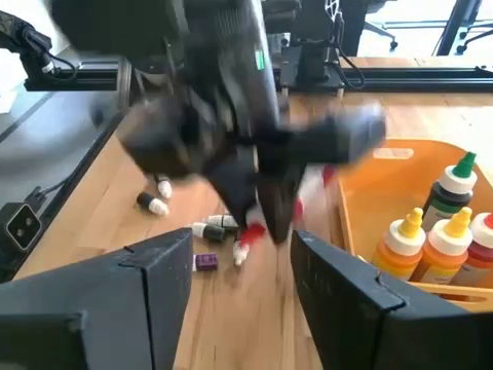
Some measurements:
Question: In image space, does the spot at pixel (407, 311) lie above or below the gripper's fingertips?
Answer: The spot at pixel (407, 311) appears below the gripper's fingertips in the photo.

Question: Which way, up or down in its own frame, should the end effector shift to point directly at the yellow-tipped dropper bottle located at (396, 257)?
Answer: You'd move down.

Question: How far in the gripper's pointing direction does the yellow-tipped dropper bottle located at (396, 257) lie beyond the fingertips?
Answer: Close to 14.0 centimetres.

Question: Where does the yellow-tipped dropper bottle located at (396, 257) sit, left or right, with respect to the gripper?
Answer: The yellow-tipped dropper bottle located at (396, 257)? right.

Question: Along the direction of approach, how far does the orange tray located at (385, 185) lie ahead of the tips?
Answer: Still 31.4 centimetres.

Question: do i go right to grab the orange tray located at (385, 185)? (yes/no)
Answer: yes

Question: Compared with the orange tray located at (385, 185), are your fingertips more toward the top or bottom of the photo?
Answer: The fingertips are nearer the bottom of the photo than the orange tray located at (385, 185).

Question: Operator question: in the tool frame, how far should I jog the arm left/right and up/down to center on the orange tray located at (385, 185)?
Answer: Move the gripper 21.2 centimetres right and 9.9 centimetres down.

